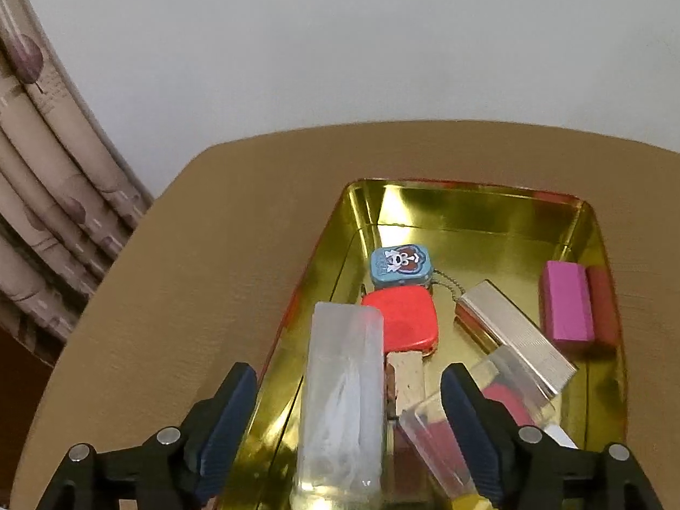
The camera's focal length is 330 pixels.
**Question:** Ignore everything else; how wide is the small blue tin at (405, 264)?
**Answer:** Approximately 4.0 centimeters.

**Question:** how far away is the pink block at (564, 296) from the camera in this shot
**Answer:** Approximately 17.3 centimeters.

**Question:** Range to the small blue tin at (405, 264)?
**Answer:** Approximately 21.2 centimeters.

